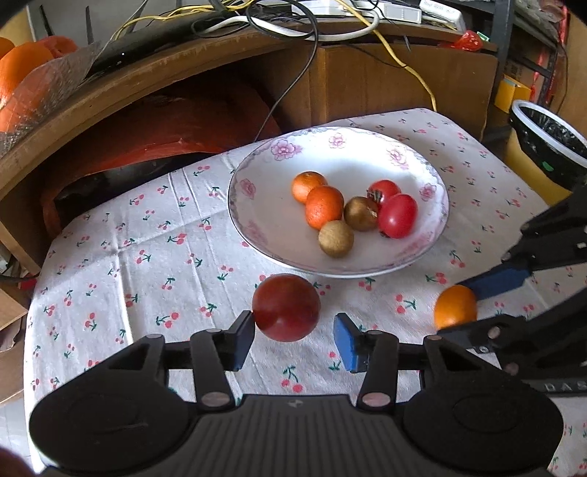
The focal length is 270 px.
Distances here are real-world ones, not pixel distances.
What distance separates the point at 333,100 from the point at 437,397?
1.087ft

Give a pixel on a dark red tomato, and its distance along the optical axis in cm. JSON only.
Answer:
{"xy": [286, 307], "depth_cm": 14.3}

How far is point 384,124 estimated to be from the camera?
313mm

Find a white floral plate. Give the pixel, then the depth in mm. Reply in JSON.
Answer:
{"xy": [256, 161], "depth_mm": 248}

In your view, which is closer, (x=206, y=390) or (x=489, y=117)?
(x=206, y=390)

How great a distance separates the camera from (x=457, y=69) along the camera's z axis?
324 millimetres

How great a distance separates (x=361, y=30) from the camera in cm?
21.5

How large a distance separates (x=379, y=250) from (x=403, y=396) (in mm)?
107

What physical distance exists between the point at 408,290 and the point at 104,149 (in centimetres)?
35.7

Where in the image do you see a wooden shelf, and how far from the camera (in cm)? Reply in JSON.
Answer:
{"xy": [147, 73], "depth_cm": 16.4}

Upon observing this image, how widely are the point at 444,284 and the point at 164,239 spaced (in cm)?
24.0

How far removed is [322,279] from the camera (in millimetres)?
200

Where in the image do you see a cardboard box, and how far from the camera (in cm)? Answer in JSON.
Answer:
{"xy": [385, 84], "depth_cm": 30.5}

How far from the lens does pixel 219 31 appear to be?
0.220 metres

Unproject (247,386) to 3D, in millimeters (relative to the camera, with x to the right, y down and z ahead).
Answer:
(-30, 82, 154)

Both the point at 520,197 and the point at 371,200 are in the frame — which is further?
the point at 520,197

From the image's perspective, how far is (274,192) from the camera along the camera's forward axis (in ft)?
0.806

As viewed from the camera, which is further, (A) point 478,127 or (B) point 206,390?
(A) point 478,127

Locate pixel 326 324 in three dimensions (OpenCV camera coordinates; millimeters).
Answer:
(21, 47, 178)

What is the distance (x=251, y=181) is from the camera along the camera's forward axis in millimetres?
239

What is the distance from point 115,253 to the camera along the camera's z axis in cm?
22.1
